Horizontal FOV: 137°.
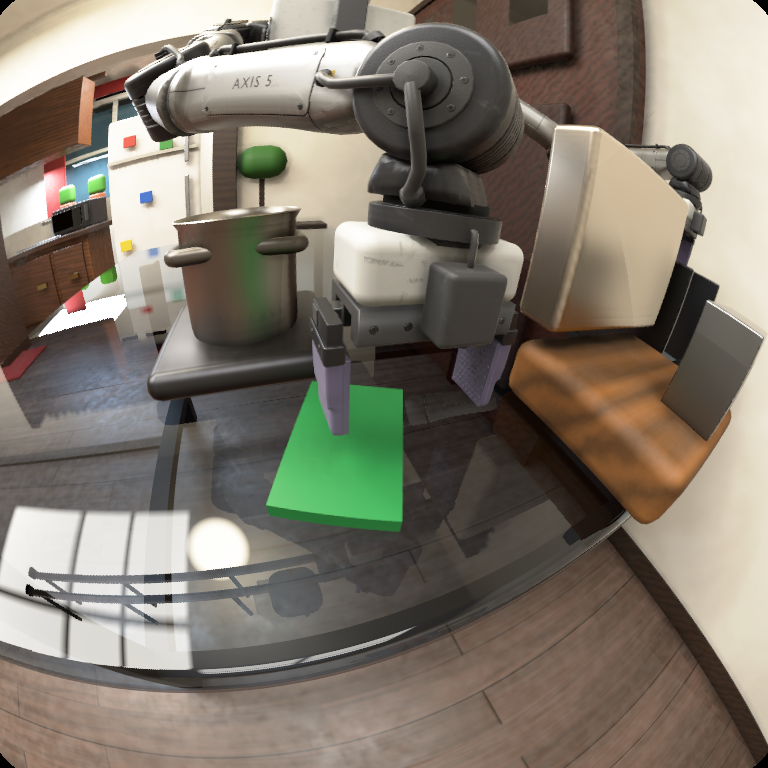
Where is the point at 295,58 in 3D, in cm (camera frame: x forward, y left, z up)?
(10.6, 4.8, 17.8)

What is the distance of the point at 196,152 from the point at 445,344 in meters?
3.063

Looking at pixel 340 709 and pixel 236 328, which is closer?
pixel 236 328

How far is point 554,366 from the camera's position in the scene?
9.78 inches

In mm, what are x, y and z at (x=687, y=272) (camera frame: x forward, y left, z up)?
(265, -394, 145)

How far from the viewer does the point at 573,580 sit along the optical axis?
827 mm

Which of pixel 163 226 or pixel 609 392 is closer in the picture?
pixel 609 392

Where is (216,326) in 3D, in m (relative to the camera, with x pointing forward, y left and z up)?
(0.269, 0.157, 0.054)

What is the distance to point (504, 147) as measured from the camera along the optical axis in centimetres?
11.7

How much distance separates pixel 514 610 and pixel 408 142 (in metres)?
1.105

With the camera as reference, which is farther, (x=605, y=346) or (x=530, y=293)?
(x=605, y=346)

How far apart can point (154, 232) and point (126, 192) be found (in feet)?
1.627

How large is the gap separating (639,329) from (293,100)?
1.599 ft

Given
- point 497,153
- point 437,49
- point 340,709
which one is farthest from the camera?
point 340,709

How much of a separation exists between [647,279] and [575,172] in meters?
0.171

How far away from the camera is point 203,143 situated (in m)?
1.969

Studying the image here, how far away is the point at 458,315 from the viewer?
0.133 metres

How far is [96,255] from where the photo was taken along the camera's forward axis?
216.1cm

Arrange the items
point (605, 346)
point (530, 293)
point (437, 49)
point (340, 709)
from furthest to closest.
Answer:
point (340, 709) > point (605, 346) > point (530, 293) > point (437, 49)

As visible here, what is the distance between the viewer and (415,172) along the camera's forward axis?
0.106 meters

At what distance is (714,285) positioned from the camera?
0.344 m

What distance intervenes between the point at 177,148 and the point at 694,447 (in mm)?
3218

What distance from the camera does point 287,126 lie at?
0.146m
